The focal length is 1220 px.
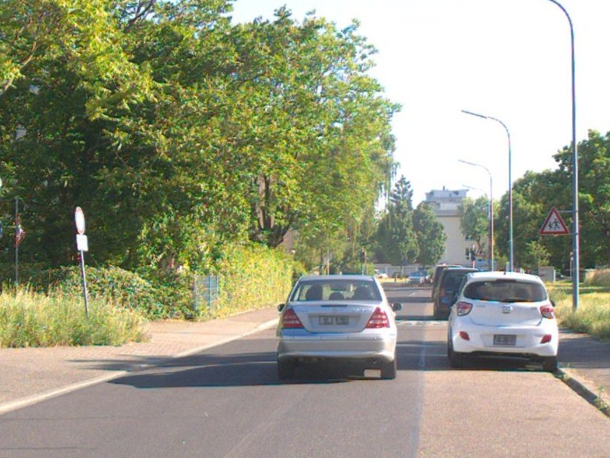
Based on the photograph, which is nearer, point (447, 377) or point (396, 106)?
point (447, 377)

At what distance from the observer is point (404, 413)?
13.2m

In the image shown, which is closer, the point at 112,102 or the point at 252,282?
the point at 112,102

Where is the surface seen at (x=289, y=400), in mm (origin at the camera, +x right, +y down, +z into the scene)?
(-195, 1973, 14741)

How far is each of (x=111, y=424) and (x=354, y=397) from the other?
12.1 feet

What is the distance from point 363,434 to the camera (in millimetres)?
11570

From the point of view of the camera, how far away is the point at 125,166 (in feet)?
115

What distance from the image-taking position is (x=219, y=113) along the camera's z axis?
114ft

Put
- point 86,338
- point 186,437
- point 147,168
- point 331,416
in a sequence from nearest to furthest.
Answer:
point 186,437 < point 331,416 < point 86,338 < point 147,168

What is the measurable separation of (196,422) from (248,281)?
3554 cm

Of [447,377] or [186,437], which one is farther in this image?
[447,377]

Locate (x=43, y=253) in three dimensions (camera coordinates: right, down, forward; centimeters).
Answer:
(-788, 70, 3637)

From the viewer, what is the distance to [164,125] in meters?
34.1

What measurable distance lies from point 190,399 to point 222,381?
2831 mm

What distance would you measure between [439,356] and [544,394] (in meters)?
7.29

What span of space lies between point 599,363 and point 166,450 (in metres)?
11.2

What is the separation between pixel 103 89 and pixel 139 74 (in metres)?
5.21

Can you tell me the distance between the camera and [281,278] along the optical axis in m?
58.1

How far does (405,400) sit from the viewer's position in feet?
48.2

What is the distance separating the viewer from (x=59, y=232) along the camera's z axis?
36877 millimetres

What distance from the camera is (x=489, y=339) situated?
19287 millimetres

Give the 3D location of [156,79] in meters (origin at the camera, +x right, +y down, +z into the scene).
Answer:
(-4.39, -4.20, 35.86)

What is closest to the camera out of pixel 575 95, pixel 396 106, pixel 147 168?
pixel 575 95
